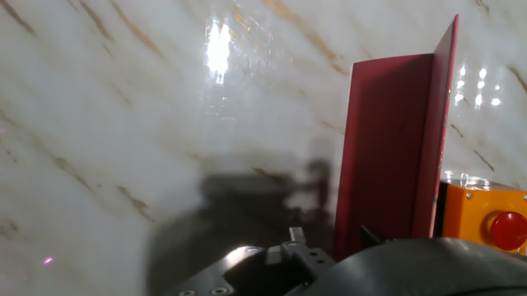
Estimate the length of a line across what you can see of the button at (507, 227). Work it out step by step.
Physical size ≈ 3.8 cm
Edges: (507, 211), (507, 249)
Apparent size = 249 − 211 = 38 px
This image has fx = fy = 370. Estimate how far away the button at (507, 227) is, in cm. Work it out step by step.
Depth = focal length × physical size / apparent size = 370 × 3.8 / 38 = 37.0 cm
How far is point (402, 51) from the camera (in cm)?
42.7
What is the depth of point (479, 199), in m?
0.388
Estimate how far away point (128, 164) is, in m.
0.405
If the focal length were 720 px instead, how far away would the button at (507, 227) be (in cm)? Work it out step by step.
Depth = focal length × physical size / apparent size = 720 × 3.8 / 38 = 72.0 cm
